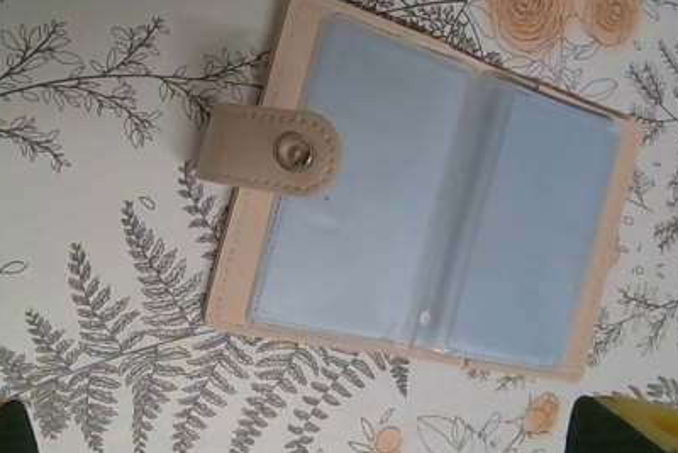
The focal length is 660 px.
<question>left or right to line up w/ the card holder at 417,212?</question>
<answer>right</answer>
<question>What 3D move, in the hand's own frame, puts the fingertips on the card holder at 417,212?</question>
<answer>right 1.6 inches, down 1.2 inches, forward 4.7 inches</answer>
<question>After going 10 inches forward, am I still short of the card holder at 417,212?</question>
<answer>no</answer>
